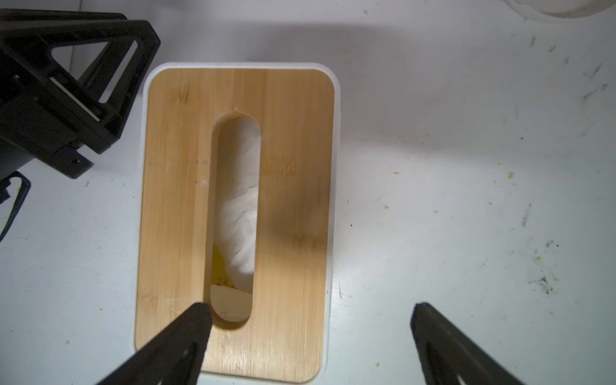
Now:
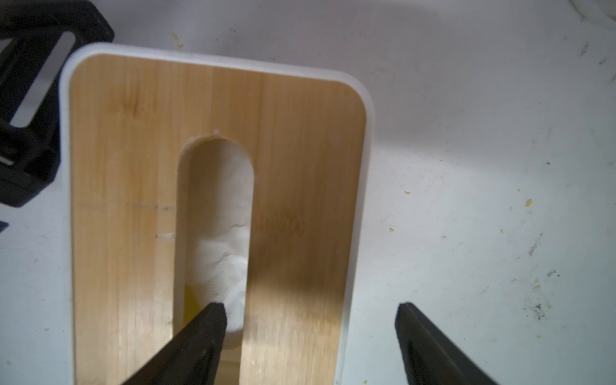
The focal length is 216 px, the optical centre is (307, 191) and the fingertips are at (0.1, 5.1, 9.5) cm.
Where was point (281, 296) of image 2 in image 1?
[281, 225]
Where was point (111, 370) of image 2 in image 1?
[161, 287]
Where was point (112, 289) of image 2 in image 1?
[165, 223]
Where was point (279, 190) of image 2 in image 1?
[276, 145]
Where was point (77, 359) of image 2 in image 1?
[139, 277]
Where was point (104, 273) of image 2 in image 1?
[161, 211]
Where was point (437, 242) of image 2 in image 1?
[430, 217]
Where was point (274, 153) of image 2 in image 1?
[272, 120]
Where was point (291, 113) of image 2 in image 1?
[283, 93]
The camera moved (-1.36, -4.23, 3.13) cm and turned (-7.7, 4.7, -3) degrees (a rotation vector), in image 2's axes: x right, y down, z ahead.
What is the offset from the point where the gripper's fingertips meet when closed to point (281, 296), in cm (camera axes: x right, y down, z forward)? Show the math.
Same point in image 1: (281, 225)
Lens distortion: small
Without the rotation = (281, 225) rotated by (7.7, -4.7, 3) degrees = (262, 194)
Disparity in y = 194 - 296 = -102 px
Pixels from centre = 194 - 191 = 3 px
Depth = (focal length · move down - pixels from centre · move ahead) / disparity = (216 · (-4.23) - 3 · 3.13) / (-102) = (-913.68 - 9.39) / (-102) = -923.07 / (-102) = 9.0 cm
Right of the camera ≈ -1.1 cm
Down from the camera ≈ 4.1 cm
Offset = (right, down, depth) - fingertips = (-1.1, 4.1, 9.0) - (0.1, 5.1, 9.5) = (-1.2, -1.0, -0.5) cm
Between the fingers? maybe
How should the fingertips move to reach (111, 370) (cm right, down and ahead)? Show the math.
Same point in image 1: (161, 287)
Lens distortion: small
Without the rotation = (161, 287) rotated by (7.7, -4.7, 3) degrees = (137, 251)
Disparity in y = 251 - 370 = -119 px
Pixels from centre = 251 - 191 = 60 px
Depth = (focal length · move down - pixels from centre · move ahead) / disparity = (216 · (-4.23) - 60 · 3.13) / (-119) = (-913.68 - 187.8) / (-119) = -1101.48 / (-119) = 9.3 cm
Right of the camera ≈ -8.5 cm
Down from the camera ≈ 7.2 cm
Offset = (right, down, depth) - fingertips = (-8.5, 7.2, 9.3) - (0.1, 5.1, 9.5) = (-8.6, 2.1, -0.2) cm
Between the fingers? no
